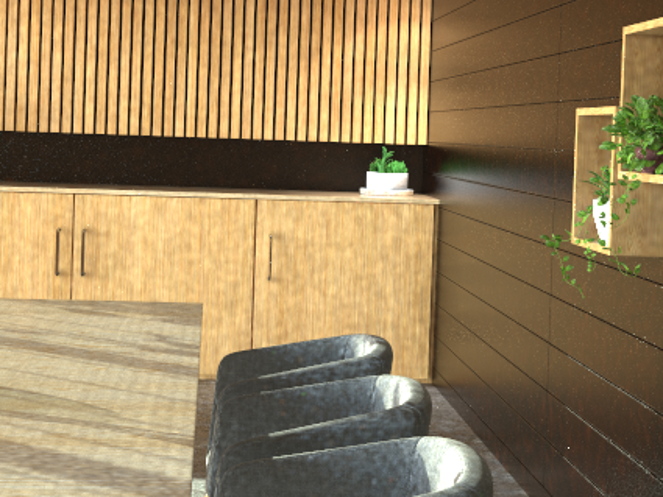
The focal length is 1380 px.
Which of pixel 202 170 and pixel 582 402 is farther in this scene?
pixel 202 170

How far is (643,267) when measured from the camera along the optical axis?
4.98 metres

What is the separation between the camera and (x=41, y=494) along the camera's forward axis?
2915 millimetres

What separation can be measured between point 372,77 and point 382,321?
5.91 ft

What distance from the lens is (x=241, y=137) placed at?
1013 centimetres

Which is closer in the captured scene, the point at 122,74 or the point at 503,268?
the point at 503,268

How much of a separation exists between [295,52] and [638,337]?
5363 millimetres

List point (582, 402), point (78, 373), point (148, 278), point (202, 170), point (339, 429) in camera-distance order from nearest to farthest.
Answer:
point (339, 429) < point (78, 373) < point (582, 402) < point (148, 278) < point (202, 170)

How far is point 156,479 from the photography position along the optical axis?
3074mm

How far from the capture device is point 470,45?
8.44 m

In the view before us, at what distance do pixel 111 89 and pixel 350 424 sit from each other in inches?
248

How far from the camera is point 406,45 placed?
32.7ft

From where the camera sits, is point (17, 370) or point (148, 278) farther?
point (148, 278)

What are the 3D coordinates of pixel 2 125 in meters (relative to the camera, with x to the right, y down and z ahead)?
(-2.34, -0.88, 9.78)

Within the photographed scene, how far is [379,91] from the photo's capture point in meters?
9.98

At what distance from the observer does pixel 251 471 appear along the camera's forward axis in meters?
3.64

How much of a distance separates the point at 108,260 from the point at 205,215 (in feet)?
2.34

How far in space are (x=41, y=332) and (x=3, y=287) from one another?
430 centimetres

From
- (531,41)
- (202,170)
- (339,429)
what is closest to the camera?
(339,429)

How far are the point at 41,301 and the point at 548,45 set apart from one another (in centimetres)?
260

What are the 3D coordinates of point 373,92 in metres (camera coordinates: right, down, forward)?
(0.31, -1.15, 10.18)

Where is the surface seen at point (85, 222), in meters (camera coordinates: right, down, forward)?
(-1.65, -0.18, 9.29)

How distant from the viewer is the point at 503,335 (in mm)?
7332
